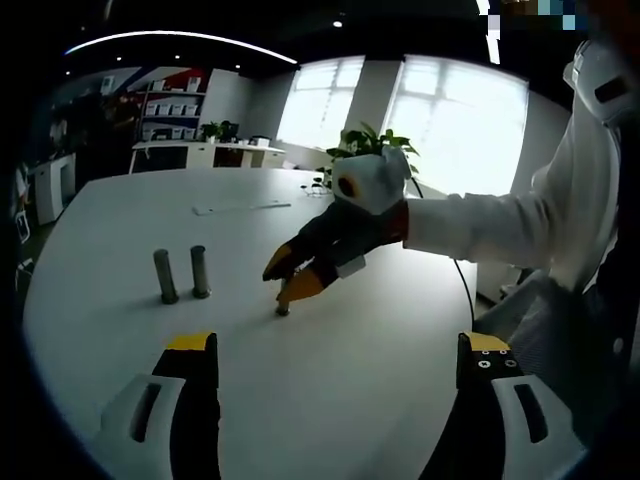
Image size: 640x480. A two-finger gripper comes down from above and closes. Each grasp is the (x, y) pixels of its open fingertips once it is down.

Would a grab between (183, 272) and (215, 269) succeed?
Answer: Yes

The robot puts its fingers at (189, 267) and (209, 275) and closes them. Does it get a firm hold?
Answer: Yes

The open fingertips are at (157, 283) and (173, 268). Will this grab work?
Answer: Yes

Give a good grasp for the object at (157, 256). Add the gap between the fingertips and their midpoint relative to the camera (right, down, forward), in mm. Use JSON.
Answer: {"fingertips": [[149, 279], [180, 272]], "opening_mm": 42, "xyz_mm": [-194, 36, 186]}

